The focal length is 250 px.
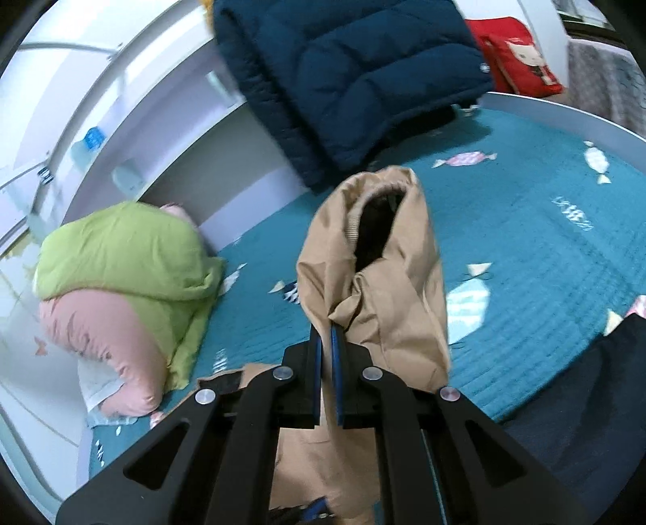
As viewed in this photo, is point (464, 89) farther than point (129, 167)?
No

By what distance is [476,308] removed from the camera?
28.4cm

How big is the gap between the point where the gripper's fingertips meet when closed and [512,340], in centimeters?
25.3

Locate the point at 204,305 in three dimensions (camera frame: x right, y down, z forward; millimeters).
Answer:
(-336, 122, 639)

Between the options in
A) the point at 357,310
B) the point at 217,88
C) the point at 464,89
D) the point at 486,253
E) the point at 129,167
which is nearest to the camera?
the point at 357,310

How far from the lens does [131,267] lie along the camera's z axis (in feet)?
1.496

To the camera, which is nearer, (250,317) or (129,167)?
(250,317)

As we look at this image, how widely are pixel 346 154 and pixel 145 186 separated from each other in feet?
2.062

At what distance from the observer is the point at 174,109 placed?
592mm

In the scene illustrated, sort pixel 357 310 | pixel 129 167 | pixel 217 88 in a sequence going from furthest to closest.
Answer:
pixel 129 167 > pixel 217 88 > pixel 357 310

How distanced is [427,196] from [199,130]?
711 mm

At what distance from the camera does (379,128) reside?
48.8 centimetres

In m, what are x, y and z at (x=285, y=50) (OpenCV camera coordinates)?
(-0.071, -0.399, 0.336)

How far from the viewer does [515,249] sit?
295 mm

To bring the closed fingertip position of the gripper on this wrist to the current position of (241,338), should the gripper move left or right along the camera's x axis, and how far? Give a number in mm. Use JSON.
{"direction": "left", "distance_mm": 182}

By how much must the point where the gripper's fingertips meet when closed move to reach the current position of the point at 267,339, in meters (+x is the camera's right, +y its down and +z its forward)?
(-0.112, 0.114, 0.335)

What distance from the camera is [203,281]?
60.1 centimetres

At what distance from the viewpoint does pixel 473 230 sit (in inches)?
14.54

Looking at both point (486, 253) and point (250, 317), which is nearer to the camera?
point (486, 253)

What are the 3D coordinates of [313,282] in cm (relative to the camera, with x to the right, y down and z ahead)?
(-0.5, 0.9, 12.0)

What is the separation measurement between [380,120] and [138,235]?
2.133 feet

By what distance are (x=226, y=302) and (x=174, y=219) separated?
27.5 cm

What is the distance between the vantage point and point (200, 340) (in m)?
0.572

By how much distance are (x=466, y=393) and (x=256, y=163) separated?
85.1 centimetres

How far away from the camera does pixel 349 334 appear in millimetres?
109

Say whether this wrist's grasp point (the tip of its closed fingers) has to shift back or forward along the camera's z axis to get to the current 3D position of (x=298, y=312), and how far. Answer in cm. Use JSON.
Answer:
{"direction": "forward", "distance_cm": 33.9}

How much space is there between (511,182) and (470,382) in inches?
15.55
